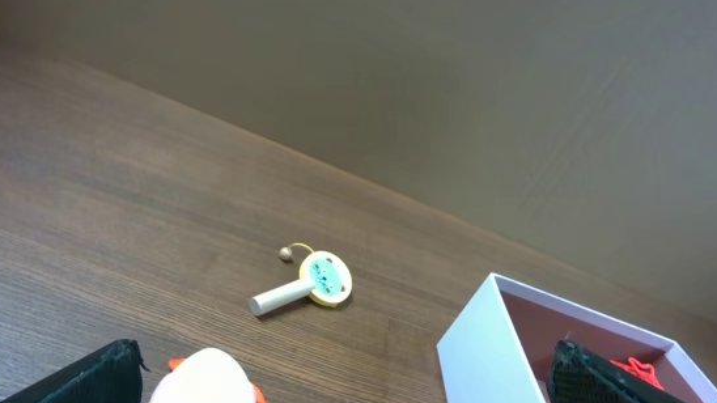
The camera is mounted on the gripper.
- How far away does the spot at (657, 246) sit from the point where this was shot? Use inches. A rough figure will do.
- Roughly 26 in from the viewpoint.
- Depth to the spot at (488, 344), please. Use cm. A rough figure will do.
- That's 30 cm.
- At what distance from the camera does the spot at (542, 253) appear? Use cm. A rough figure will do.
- About 67 cm.
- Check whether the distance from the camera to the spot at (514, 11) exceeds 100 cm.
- no
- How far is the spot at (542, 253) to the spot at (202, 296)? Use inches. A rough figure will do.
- Roughly 21 in in a straight line.
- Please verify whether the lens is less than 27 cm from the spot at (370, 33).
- no
